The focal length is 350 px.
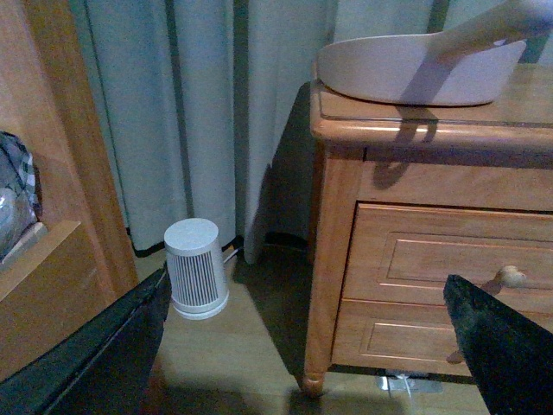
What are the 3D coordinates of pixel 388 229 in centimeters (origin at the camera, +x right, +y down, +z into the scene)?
(12.8, 2.0, 38.9)

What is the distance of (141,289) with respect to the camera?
0.090 meters

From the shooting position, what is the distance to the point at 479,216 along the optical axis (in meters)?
0.372

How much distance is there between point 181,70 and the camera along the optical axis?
2.240ft

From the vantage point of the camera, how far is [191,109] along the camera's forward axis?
2.345ft

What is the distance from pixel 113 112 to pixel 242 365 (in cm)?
57.4

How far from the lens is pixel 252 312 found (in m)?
0.789

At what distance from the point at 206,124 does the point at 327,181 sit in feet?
1.450

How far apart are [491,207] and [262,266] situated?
2.080 feet

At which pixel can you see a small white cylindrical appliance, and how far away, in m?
(196,268), 0.713 m

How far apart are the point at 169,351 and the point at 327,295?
0.413 meters

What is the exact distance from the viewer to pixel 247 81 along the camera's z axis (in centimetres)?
69.0

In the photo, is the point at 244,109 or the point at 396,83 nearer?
the point at 396,83

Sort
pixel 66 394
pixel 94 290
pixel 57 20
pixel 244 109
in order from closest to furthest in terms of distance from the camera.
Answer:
pixel 66 394 < pixel 57 20 < pixel 94 290 < pixel 244 109

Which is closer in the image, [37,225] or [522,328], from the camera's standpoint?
[522,328]

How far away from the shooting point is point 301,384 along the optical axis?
0.636 m

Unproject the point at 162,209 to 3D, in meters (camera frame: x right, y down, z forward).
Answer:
(-0.286, -0.006, 0.874)

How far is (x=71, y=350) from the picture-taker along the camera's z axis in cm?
6.9
